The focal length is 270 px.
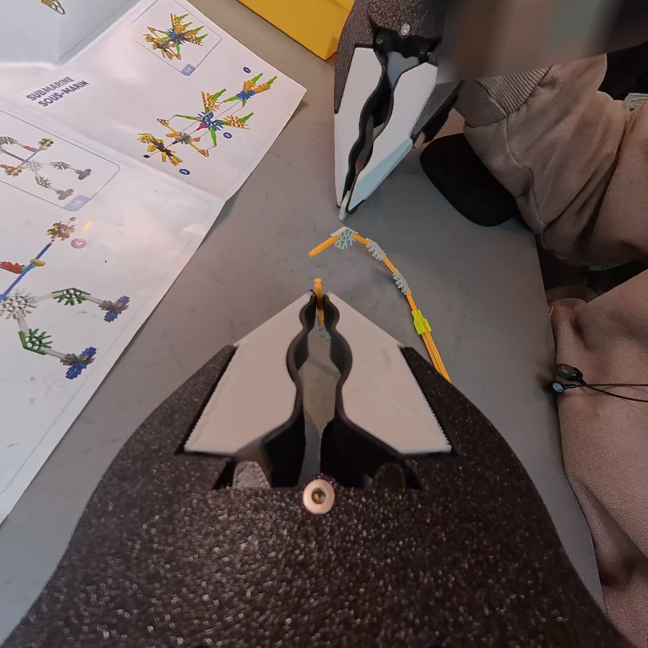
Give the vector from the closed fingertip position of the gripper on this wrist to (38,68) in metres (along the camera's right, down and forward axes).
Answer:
(-0.195, -0.160, 0.033)

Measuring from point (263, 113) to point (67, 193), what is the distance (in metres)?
0.176

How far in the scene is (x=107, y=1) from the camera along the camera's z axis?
0.213 metres

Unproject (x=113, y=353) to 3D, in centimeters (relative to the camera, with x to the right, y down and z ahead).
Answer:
(-10.6, 1.5, 13.7)

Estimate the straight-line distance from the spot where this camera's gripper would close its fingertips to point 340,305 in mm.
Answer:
33

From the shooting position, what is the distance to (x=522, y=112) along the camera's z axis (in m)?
0.261

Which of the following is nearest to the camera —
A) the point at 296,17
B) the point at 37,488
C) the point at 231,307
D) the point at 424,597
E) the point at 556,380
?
the point at 424,597

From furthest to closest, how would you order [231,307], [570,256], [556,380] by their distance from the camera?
[570,256] → [556,380] → [231,307]

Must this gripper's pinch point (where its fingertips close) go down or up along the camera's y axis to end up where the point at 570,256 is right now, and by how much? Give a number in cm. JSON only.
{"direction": "up", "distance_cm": 7.1}

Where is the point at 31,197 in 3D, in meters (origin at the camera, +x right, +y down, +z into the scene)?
(-0.165, -0.071, 0.153)

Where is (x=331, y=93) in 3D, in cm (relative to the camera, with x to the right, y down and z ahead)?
(0.9, -26.3, 31.0)

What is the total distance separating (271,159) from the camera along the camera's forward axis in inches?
9.20

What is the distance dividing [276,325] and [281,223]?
0.129 metres

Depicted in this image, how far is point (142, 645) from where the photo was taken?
36 mm

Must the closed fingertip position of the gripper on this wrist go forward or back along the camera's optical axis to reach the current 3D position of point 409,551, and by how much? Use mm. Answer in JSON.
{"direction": "back", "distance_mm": 108}

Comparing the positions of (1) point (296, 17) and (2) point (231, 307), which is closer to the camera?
(2) point (231, 307)

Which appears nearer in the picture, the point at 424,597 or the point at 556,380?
the point at 424,597

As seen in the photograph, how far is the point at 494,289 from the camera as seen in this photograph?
0.269 meters

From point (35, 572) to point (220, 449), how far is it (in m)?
0.109

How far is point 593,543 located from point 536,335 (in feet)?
0.528

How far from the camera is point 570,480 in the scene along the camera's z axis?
0.199 meters

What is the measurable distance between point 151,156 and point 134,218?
0.187ft

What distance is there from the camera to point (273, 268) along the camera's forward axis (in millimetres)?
191

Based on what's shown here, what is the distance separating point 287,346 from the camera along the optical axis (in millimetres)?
97

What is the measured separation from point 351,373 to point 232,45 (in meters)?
0.344

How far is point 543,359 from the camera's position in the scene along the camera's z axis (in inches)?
9.94
